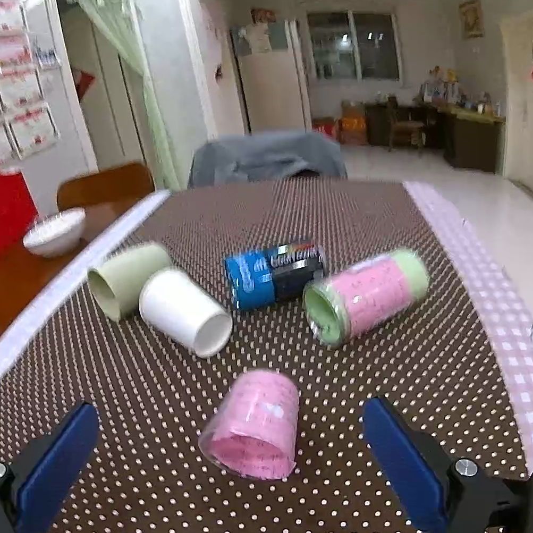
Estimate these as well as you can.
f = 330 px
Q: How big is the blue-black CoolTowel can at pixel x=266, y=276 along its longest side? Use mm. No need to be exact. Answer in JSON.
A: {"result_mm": 108}
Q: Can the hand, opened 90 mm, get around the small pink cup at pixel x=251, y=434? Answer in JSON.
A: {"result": true}
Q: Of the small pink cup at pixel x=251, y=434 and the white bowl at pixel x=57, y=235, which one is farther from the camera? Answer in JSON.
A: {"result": "white bowl"}
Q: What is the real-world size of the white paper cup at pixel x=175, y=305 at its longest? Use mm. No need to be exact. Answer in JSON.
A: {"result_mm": 107}
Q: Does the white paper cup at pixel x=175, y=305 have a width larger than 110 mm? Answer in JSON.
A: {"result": false}
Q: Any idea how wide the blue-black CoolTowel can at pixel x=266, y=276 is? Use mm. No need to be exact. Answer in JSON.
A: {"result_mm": 61}
